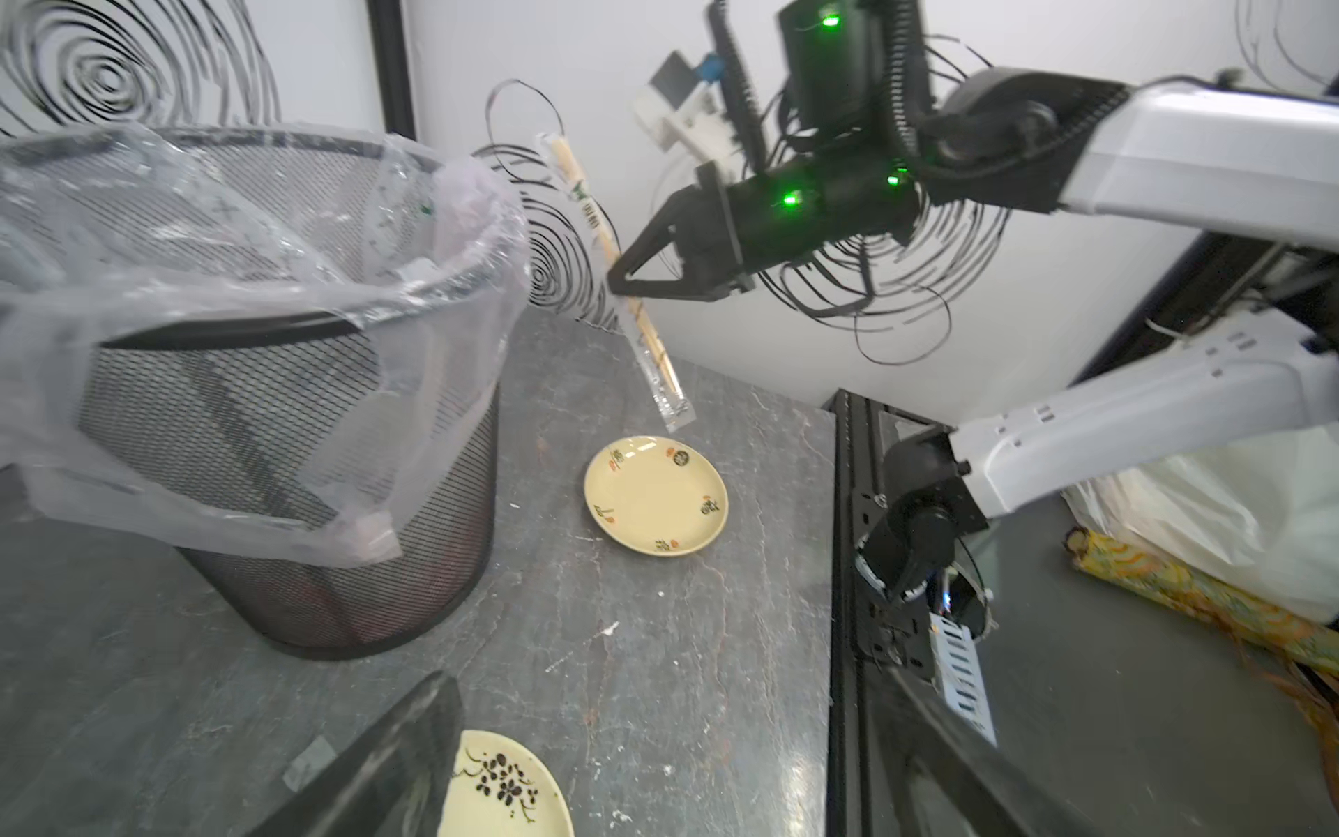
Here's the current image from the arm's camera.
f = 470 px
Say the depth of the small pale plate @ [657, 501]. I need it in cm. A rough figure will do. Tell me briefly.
The small pale plate @ [657, 501] is at a depth of 49 centimeters.
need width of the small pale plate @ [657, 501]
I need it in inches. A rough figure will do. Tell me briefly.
The small pale plate @ [657, 501] has a width of 6 inches.
